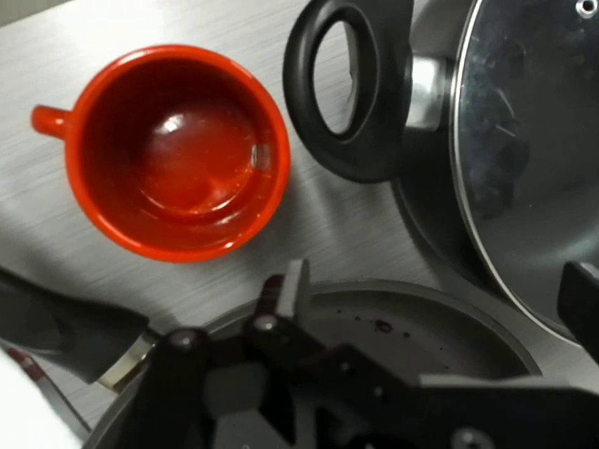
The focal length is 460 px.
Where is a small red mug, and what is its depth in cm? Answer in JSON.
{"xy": [178, 153], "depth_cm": 26.6}
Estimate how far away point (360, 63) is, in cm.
18.3
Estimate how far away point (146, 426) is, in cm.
8.3
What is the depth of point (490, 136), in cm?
19.4
